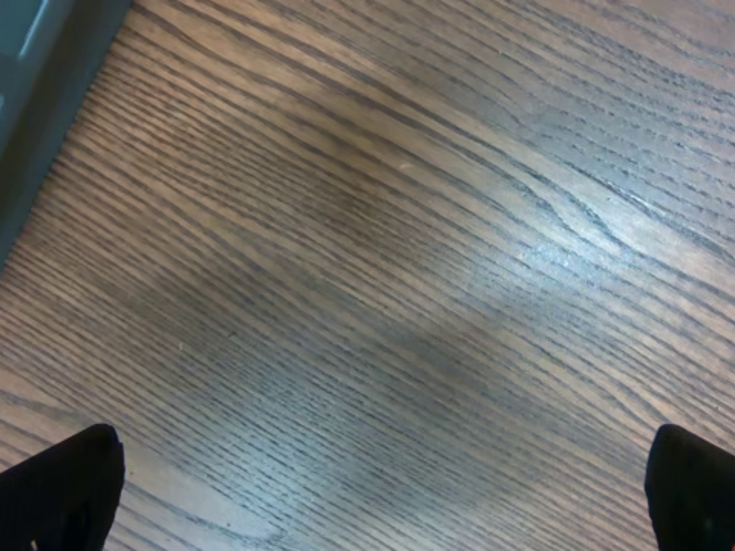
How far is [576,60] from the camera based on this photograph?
0.512 feet

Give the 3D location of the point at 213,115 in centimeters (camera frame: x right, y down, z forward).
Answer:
(-5.3, -5.5, 17.1)

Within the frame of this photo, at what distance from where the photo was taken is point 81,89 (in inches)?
6.77

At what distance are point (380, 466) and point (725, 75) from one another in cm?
17.1

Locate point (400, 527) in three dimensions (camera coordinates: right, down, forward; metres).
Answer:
(0.012, 0.091, 0.179)

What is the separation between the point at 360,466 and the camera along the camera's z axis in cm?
17.8

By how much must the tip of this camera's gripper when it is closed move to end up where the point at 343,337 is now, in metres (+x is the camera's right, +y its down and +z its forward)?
(-0.009, -0.012, 0.079)

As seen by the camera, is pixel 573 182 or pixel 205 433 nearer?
pixel 573 182

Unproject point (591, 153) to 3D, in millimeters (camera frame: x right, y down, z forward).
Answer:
(72, -39, 158)

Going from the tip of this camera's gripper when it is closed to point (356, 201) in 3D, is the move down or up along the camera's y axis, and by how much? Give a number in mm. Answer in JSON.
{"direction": "up", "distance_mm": 59}

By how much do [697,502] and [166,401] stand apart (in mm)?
167

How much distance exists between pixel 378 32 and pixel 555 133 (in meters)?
0.066

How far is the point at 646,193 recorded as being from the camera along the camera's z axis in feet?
0.517

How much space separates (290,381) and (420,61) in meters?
0.118

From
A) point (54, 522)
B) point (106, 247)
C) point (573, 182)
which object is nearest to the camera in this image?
point (54, 522)

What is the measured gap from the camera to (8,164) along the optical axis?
162 mm

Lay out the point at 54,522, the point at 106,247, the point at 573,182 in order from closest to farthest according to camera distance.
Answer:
the point at 54,522 < the point at 573,182 < the point at 106,247

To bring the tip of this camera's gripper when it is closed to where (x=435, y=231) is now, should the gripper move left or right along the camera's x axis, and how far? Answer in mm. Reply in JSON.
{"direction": "right", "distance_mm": 22}

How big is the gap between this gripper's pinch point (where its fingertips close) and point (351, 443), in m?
0.087

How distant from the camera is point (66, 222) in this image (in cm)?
18.2

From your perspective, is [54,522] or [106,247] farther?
[106,247]

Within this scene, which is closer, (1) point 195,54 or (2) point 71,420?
(1) point 195,54

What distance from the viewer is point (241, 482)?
0.605 ft

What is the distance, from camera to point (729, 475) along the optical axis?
0.231ft

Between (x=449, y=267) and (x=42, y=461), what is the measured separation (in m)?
0.123

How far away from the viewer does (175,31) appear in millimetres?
170
